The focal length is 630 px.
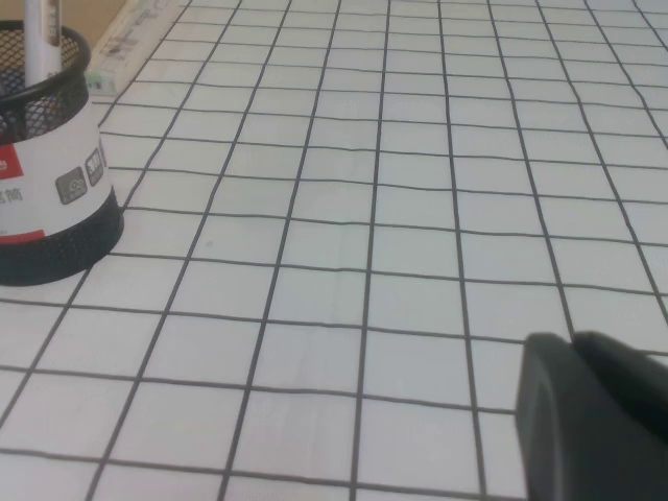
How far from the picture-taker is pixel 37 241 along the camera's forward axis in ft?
0.993

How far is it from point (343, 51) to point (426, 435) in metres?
0.375

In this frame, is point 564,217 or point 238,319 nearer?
point 238,319

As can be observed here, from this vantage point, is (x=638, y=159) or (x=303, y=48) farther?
(x=303, y=48)

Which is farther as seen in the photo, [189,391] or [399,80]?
[399,80]

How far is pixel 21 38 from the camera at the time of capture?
12.57 inches

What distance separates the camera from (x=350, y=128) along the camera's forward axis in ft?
1.438

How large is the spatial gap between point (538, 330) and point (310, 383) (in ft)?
0.366

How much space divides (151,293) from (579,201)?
25.0 centimetres

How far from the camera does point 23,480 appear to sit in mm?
238

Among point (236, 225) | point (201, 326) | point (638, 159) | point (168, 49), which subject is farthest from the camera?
point (168, 49)

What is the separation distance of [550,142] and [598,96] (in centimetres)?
8.7

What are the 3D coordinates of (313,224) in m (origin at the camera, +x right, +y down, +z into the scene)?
(-0.007, -0.019, 0.357)

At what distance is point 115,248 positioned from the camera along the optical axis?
0.339m

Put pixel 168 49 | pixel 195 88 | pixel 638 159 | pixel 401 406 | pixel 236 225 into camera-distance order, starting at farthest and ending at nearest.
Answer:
1. pixel 168 49
2. pixel 195 88
3. pixel 638 159
4. pixel 236 225
5. pixel 401 406

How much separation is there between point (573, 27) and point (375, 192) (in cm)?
32.9

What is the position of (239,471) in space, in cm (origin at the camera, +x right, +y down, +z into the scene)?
(-3.3, 8.2, 24.2)

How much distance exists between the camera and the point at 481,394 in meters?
0.270

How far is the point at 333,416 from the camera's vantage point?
0.260m

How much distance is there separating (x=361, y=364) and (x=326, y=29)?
1.259 ft

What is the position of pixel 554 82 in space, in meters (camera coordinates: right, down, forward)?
(0.178, -0.137, 0.495)

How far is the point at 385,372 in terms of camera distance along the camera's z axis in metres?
0.278

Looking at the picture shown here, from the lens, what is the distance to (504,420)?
0.855 feet
